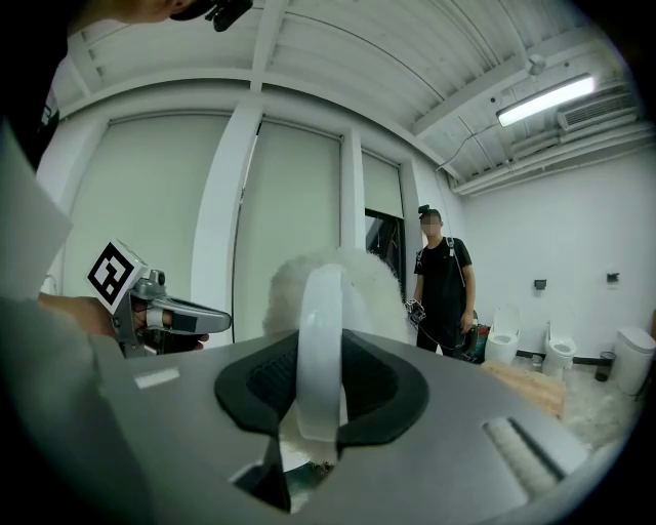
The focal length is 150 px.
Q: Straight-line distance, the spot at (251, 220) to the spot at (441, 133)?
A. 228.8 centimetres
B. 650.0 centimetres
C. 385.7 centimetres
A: A
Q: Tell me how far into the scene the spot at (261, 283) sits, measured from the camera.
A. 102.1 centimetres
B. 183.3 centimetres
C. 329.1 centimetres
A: A
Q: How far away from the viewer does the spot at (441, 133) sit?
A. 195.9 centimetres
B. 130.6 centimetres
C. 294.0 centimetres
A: B
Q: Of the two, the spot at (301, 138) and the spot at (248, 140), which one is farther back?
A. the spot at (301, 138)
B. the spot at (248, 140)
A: A
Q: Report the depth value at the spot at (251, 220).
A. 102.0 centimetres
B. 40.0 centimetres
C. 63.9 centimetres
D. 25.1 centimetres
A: A
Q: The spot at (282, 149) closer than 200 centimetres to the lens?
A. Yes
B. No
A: A
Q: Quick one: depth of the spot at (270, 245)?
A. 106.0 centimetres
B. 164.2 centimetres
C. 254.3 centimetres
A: A
